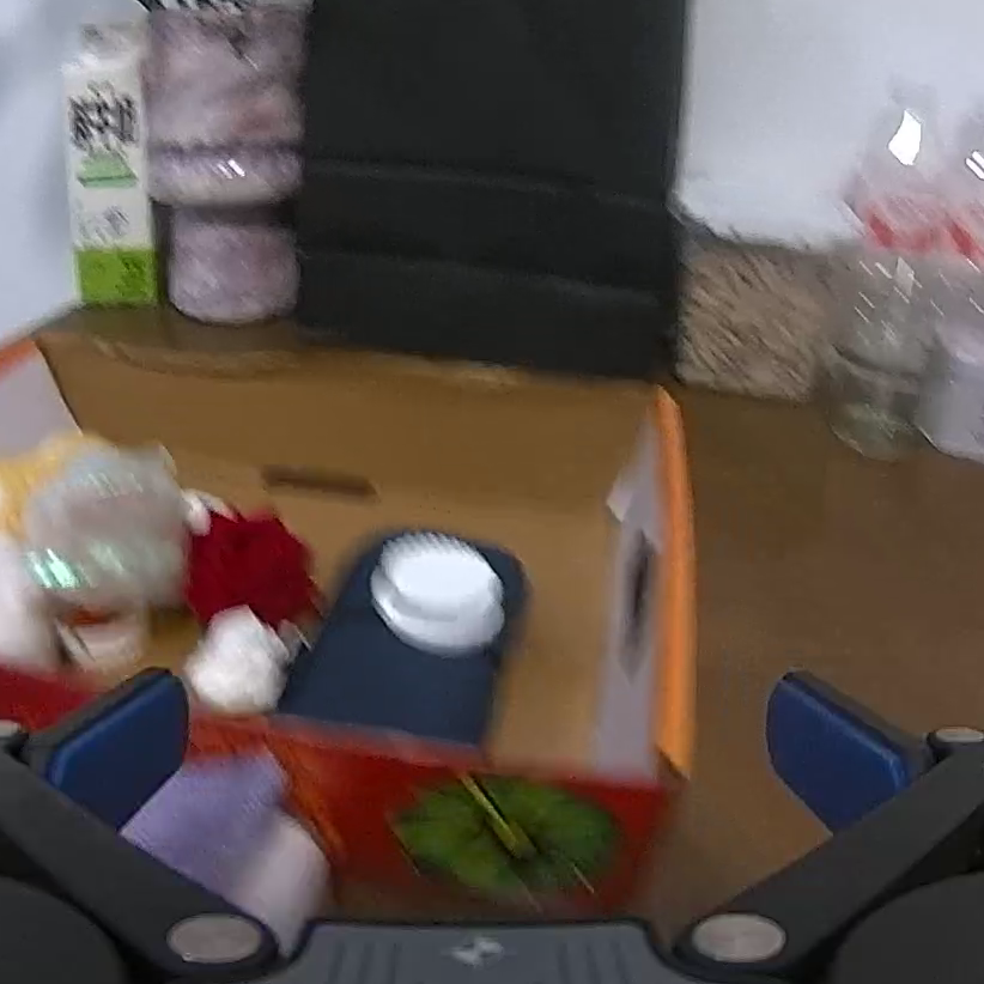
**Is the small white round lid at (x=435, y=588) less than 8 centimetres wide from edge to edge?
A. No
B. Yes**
B

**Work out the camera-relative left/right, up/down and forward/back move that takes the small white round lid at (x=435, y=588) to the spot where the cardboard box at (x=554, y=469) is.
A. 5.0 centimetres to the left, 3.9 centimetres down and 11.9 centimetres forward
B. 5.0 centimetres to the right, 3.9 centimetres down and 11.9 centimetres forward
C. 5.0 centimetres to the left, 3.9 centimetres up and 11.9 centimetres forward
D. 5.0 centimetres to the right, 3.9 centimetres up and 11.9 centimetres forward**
D

